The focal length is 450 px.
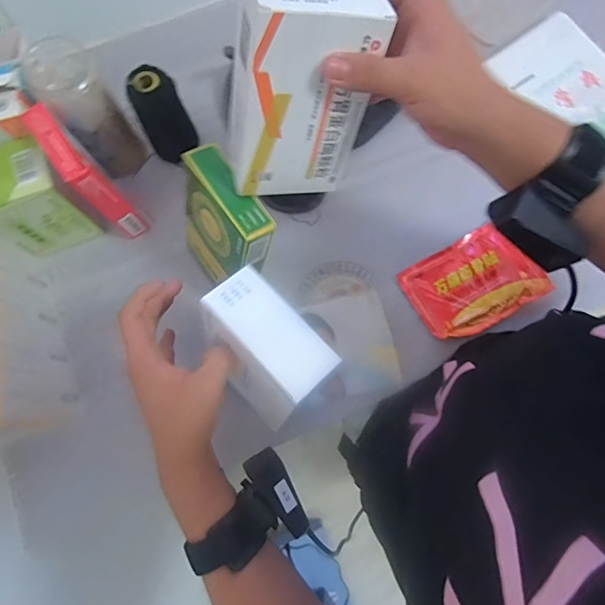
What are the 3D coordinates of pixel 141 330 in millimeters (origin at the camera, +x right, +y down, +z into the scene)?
(-126, 22, 355)

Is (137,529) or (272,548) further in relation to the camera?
(137,529)

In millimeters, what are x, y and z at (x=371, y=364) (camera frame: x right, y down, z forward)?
(69, 62, 456)

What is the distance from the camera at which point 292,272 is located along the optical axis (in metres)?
0.502

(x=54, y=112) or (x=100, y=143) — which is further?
(x=100, y=143)

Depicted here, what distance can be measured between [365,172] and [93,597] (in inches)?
23.77

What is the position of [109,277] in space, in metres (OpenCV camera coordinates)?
(-0.223, -0.029, 0.524)

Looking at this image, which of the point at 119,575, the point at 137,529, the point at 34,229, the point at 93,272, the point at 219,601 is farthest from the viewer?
the point at 137,529

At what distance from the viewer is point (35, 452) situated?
48.1 cm

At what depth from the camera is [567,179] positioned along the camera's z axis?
30.8cm

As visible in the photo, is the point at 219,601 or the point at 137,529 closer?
the point at 219,601

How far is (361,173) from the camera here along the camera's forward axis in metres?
0.520

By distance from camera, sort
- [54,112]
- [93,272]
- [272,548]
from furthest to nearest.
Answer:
[93,272]
[54,112]
[272,548]

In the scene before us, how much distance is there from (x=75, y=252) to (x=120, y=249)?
4.6cm

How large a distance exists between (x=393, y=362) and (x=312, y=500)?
939 millimetres

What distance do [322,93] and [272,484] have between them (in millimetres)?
298

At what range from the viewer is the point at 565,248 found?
303mm

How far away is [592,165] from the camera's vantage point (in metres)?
0.309

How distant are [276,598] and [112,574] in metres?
0.374

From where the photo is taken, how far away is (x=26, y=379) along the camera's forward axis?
0.385 metres

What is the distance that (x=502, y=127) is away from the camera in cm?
30.6

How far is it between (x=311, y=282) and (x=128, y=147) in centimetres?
25.4

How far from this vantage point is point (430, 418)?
385 mm
